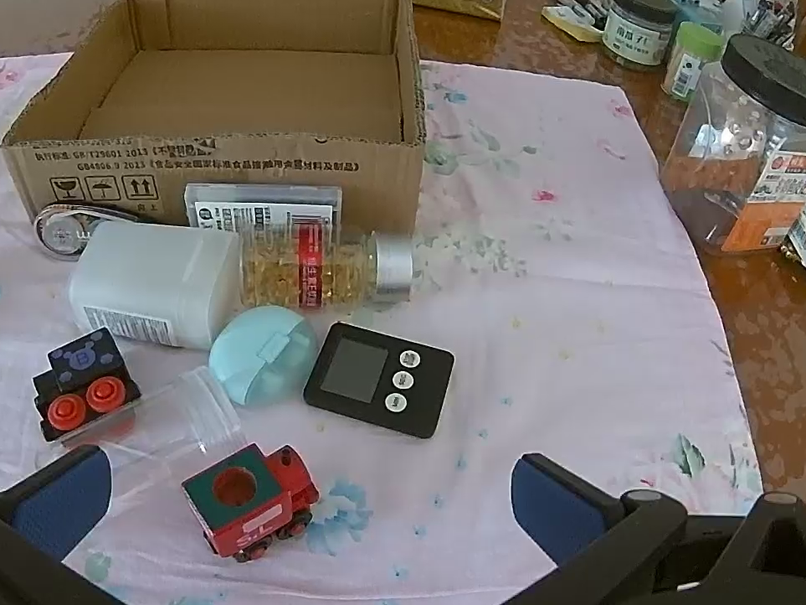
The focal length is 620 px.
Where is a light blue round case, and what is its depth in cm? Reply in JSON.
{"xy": [264, 356], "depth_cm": 30.5}
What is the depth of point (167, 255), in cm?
32.3
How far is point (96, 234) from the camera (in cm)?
33.6
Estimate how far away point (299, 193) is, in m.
0.34
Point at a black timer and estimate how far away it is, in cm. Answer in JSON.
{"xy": [378, 379], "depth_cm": 31.5}
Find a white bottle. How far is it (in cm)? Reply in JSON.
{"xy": [155, 285], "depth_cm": 31.2}
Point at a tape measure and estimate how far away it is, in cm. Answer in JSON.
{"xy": [67, 230], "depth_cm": 36.1}
